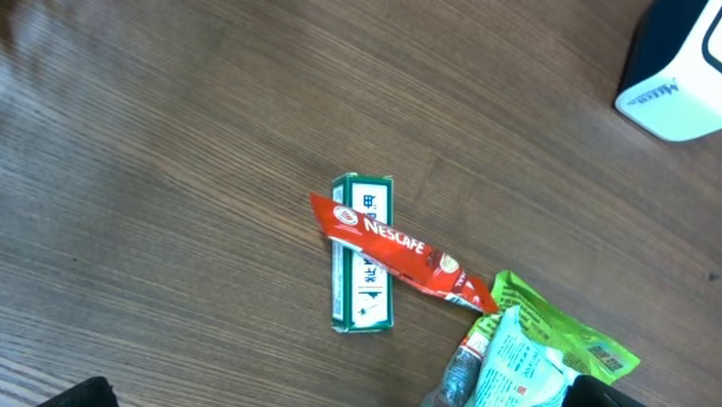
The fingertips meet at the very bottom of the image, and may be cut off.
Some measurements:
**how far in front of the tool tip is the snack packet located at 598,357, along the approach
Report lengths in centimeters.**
about 19.7 centimeters

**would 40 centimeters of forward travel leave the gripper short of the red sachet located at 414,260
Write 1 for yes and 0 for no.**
0

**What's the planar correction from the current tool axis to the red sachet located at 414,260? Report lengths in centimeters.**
4.5 centimeters to the right / 6.3 centimeters down

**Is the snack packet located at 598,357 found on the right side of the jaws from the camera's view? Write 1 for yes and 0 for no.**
1

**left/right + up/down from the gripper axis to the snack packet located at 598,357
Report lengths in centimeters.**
19.5 centimeters to the right / 15.7 centimeters down

